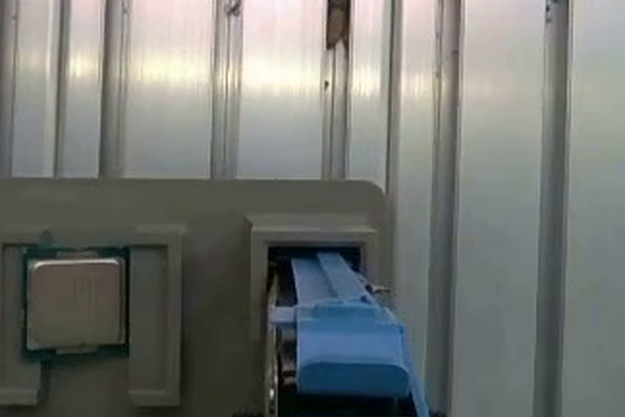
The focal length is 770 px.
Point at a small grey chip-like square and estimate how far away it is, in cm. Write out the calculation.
Location: (78, 292)
Endpoints: (27, 303), (124, 303)
Size in pixels = 124 - 27 = 97 px
Physical size: about 3.1 cm
Depth = focal length * physical size / size in pixels = 770 * 3.1 / 97 = 24.6 cm
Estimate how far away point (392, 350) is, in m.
0.128
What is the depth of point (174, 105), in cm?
27.7
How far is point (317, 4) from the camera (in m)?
0.279
